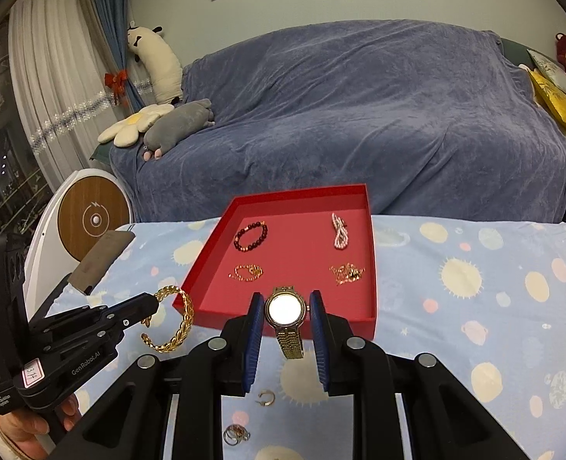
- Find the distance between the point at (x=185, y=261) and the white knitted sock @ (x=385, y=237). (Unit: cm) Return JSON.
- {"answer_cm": null}
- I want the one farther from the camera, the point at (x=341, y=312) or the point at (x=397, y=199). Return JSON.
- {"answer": "point at (x=397, y=199)"}
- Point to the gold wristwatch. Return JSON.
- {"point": [286, 310]}
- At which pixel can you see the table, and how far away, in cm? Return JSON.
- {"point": [479, 333], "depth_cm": 18.1}
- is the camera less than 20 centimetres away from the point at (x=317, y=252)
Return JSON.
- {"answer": false}
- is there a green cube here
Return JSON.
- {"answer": false}
